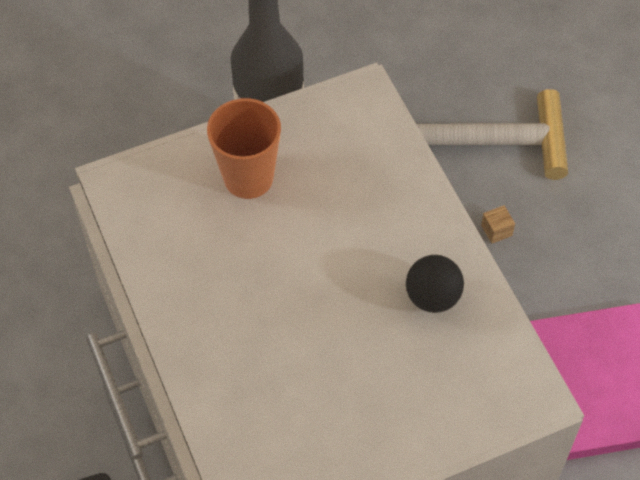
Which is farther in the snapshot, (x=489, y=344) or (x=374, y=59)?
(x=374, y=59)

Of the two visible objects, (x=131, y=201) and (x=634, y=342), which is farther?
(x=634, y=342)

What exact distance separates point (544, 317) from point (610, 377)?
4.03 inches

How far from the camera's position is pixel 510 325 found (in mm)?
1190

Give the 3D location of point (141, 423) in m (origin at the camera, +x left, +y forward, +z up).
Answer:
(0.185, 1.386, -0.191)

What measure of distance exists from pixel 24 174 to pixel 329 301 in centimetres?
50.7

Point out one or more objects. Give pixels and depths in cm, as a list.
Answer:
- hammer [513, 134]: 154.2 cm
- block [498, 224]: 147.6 cm

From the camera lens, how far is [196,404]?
1.153 m

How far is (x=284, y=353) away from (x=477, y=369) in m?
0.170

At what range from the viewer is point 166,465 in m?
1.363

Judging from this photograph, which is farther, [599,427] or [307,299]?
[599,427]

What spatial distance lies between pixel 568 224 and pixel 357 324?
1.347 ft

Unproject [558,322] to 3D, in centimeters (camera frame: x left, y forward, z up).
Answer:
(-25.4, 141.9, -8.8)

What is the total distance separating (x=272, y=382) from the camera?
45.81 inches

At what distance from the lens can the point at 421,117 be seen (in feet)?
5.195

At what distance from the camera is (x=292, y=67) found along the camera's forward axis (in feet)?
4.516

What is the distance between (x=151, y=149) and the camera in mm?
1290

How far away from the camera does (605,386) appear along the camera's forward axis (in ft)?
4.531
